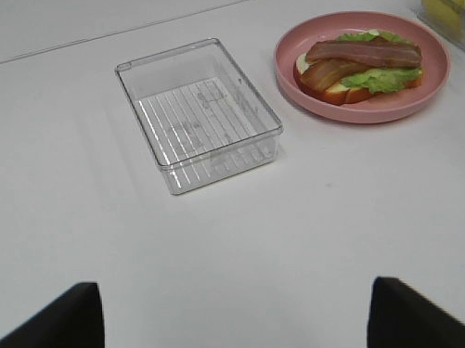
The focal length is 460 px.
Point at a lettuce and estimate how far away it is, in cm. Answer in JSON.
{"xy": [379, 79], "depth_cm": 53.7}
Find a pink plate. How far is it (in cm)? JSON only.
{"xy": [395, 105], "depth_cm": 53.5}
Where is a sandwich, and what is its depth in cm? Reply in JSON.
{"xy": [350, 68], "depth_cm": 54.1}
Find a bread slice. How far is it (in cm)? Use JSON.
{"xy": [338, 95], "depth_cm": 53.3}
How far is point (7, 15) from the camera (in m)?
0.735
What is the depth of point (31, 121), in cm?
56.1
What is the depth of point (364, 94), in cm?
53.6
